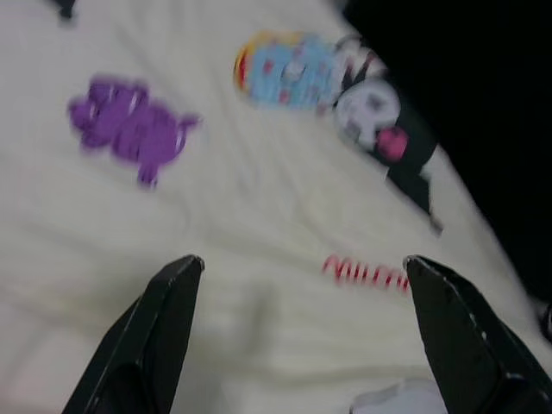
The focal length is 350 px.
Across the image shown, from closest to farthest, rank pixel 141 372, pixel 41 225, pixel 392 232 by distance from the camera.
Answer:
pixel 141 372 < pixel 41 225 < pixel 392 232

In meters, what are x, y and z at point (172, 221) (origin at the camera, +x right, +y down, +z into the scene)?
(-0.089, 0.013, 0.288)

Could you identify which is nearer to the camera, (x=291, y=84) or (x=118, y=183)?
(x=118, y=183)

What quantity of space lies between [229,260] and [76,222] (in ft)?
0.391

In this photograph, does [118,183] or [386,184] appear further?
[386,184]

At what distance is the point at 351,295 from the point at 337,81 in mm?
265

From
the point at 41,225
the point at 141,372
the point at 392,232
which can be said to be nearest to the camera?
the point at 141,372

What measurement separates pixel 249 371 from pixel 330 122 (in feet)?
0.904

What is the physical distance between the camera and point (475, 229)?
40.7 centimetres

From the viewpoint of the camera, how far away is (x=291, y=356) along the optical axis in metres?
0.253

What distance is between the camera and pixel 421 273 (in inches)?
4.04

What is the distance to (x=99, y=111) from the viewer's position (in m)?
0.314

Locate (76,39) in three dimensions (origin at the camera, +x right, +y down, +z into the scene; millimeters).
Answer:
(-200, -163, 343)

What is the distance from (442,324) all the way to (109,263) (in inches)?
9.16

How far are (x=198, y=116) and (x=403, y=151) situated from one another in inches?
9.54

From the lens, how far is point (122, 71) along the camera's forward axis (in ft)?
1.124

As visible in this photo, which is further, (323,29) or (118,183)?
(323,29)

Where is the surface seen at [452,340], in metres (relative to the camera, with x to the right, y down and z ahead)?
(0.041, 0.032, 0.083)

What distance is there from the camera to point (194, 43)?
391 mm

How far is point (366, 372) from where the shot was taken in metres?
0.262

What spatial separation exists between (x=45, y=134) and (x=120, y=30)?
0.494 ft

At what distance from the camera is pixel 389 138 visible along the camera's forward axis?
0.423m

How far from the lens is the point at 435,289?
9.4 cm
